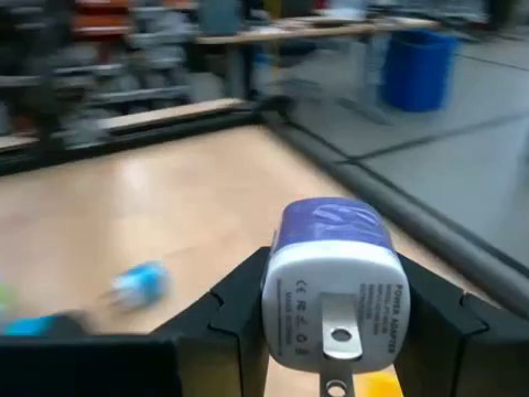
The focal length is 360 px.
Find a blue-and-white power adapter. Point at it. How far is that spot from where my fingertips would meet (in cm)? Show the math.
Where the fingertips would meet: at (322, 263), depth: about 10.9 cm
Blue-and-white power adapter: at (336, 304), depth: about 6.8 cm
Ahead = object depth - fingertip depth = 6.8 - 10.9 = -4.1 cm
Right of the fingertips: about -0.1 cm
Down from the fingertips: about 0.1 cm
Distance = sqrt(ahead^2 + right^2 + down^2) = sqrt((-4.1)^2 + (-0.1)^2 + 0.1^2) = 4.1 cm
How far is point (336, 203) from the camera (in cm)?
9.2
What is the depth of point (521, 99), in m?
3.625
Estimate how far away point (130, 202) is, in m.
0.484
